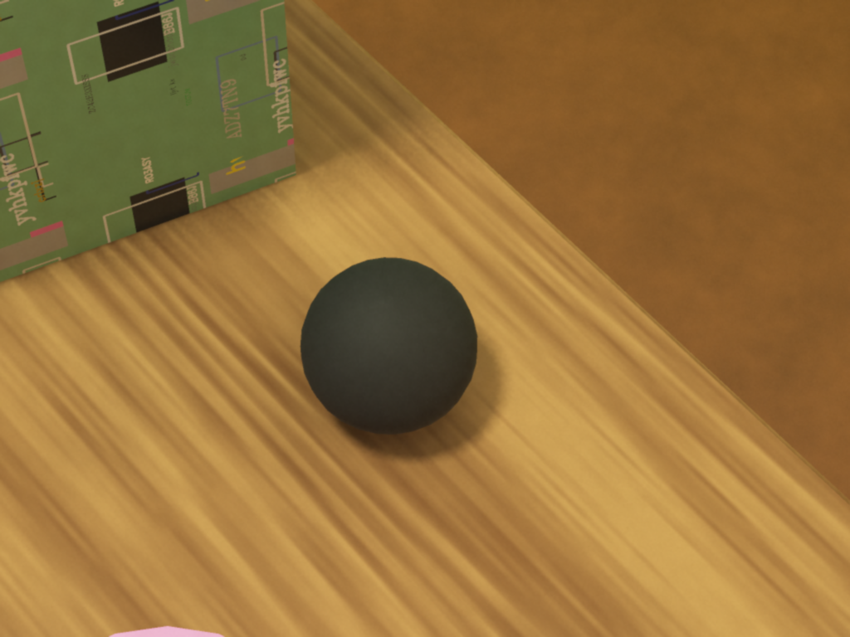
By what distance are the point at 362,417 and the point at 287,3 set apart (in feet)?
0.496

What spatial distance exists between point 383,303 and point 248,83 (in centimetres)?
7.1

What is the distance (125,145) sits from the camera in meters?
0.538

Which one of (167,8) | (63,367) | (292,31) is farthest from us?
(292,31)

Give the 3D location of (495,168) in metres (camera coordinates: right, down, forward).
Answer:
(0.055, -0.117, 1.662)

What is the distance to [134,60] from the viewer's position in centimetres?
51.2

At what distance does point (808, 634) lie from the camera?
1.689 feet

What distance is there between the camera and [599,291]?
56.4 cm

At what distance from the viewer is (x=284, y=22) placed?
1.722ft

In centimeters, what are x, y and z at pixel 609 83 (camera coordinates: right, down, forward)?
(14.7, -18.8, 170.6)

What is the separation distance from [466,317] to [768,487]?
0.088 meters

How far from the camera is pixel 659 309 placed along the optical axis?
5.241 feet

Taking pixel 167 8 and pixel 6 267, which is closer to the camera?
pixel 167 8

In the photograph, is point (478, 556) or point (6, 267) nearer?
point (478, 556)

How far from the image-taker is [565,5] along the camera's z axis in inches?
68.77

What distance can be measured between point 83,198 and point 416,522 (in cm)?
12.0

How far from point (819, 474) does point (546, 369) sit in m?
0.074

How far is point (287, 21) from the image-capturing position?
0.610m

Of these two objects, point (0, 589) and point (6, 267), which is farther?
point (6, 267)

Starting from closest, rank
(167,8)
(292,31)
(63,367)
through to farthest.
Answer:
1. (167,8)
2. (63,367)
3. (292,31)

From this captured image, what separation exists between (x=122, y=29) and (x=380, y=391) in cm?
10.5

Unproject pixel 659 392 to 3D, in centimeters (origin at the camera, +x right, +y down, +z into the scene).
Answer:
(6.0, 1.9, 54.9)

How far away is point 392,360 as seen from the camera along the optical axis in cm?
50.8
